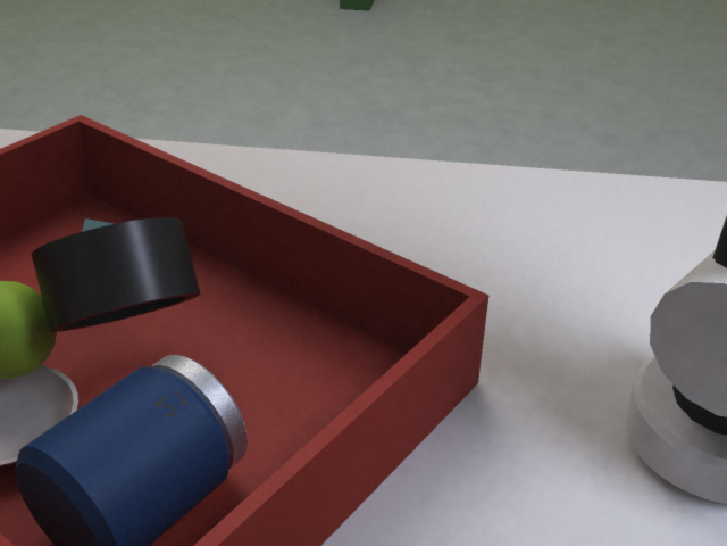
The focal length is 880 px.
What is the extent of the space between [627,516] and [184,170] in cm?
39.8

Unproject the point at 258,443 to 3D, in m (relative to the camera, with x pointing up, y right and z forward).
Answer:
(-0.105, -0.065, 0.541)

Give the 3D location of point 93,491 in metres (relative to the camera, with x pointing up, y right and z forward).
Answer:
(-0.104, -0.129, 0.419)

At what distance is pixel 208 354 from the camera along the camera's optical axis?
606 millimetres

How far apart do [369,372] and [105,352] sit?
18.4 cm

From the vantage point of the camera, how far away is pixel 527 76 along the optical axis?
2.59 metres

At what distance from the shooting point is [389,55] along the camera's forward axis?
270.8cm

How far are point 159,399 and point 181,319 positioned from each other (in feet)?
0.60

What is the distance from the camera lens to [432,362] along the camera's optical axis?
51.4 cm

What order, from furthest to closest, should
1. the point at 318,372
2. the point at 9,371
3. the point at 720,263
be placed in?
1. the point at 318,372
2. the point at 9,371
3. the point at 720,263

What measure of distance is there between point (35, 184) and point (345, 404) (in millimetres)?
338

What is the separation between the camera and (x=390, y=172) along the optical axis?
0.82 m

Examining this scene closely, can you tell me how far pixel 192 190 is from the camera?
0.68 m

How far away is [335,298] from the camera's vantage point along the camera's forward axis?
0.63 m

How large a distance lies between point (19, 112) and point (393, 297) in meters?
2.06

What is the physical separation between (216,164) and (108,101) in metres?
1.73

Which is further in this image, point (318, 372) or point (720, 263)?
point (318, 372)

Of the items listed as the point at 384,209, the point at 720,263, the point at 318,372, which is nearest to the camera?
the point at 720,263

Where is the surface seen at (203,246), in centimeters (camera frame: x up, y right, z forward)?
(2.1, -12.8, 70.3)

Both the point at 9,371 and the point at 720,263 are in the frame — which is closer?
the point at 720,263

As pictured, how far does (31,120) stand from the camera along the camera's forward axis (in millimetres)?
2322

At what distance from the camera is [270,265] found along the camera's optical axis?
65.9 cm

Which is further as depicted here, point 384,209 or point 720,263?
point 384,209
